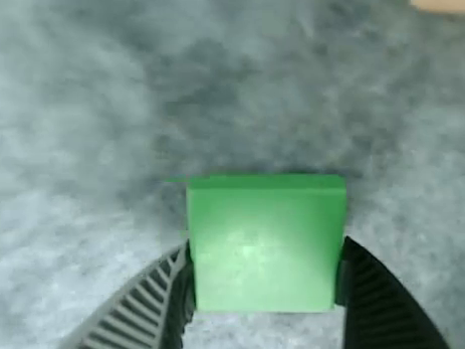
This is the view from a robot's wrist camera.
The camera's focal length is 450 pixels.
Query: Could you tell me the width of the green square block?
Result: 1.5 in.
